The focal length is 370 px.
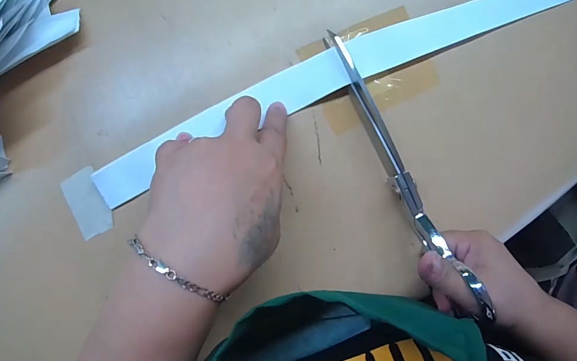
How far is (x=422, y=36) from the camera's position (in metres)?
0.27

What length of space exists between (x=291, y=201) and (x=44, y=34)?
246 millimetres

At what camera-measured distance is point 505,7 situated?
0.28 m

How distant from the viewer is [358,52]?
265 millimetres

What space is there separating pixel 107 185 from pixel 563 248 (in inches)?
31.52

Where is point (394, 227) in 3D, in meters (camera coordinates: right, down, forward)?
(0.083, 0.036, 0.276)

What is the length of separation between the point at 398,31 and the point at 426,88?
51 millimetres

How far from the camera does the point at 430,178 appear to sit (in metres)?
0.28

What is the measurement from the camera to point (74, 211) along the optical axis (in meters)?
0.26

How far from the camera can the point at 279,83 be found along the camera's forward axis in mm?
266

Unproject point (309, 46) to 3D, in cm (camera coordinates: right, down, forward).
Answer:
(1.7, -10.3, 26.8)

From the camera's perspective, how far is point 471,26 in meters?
0.27

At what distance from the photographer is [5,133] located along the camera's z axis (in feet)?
0.82

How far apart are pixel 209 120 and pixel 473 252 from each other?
0.21 meters

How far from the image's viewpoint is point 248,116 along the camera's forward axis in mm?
218

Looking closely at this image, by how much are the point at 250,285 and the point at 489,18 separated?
313 millimetres

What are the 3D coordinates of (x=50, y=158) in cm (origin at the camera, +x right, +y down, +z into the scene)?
(-19.7, -1.9, 25.6)
